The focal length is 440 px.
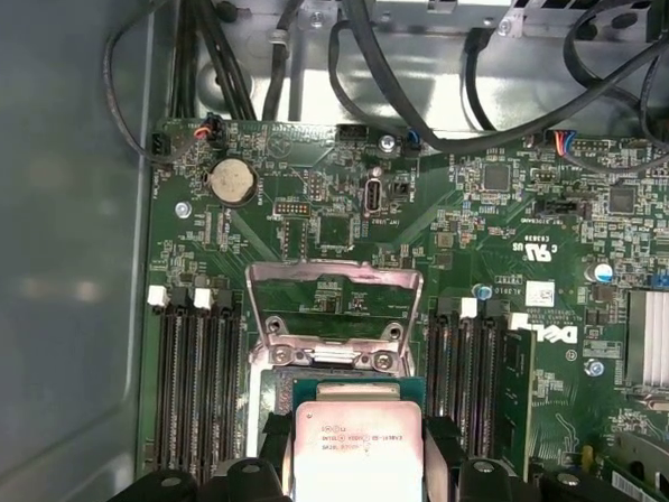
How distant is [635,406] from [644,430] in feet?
0.04

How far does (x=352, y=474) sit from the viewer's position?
0.14 m

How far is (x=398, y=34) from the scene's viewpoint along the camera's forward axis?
0.23 meters

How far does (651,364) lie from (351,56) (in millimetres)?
203

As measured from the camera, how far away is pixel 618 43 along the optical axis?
0.736ft

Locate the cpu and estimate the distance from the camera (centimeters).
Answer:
(358, 459), 14.2 centimeters

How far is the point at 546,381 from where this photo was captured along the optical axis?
20.3cm

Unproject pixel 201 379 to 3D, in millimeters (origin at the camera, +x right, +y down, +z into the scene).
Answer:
(-63, 60, 207)

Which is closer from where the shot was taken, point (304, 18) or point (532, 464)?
point (532, 464)

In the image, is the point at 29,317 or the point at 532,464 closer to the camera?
the point at 29,317

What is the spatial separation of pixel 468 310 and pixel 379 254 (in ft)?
0.16

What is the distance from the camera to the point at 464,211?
0.21m

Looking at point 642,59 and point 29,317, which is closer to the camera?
point 29,317

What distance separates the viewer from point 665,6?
162 mm

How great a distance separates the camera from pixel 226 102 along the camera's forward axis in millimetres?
224

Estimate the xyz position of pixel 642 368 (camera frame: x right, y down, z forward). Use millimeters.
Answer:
(138, 52, 194)

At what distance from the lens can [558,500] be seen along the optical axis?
0.316ft
